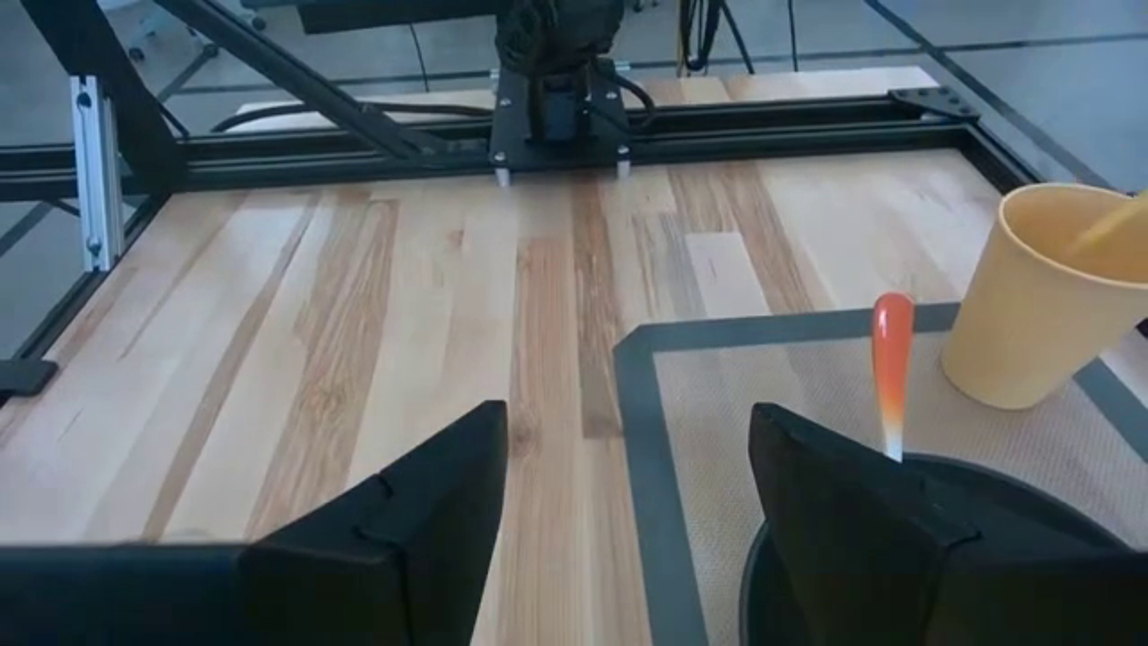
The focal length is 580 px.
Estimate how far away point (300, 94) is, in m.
0.468
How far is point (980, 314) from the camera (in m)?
0.306
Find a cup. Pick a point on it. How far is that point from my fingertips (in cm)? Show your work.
Where the fingertips would meet: at (631, 426), depth ≈ 10.9 cm
Cup: at (1057, 295), depth ≈ 26.3 cm
Ahead = object depth - fingertip depth = 26.3 - 10.9 = 15.4 cm
Right of the fingertips ≈ 21.0 cm
Down from the fingertips ≈ -3.3 cm
Straight-line distance = sqrt(ahead^2 + right^2 + down^2) = sqrt(15.4^2 + 21.0^2 + (-3.3)^2) = 26.2 cm
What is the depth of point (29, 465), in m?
0.331
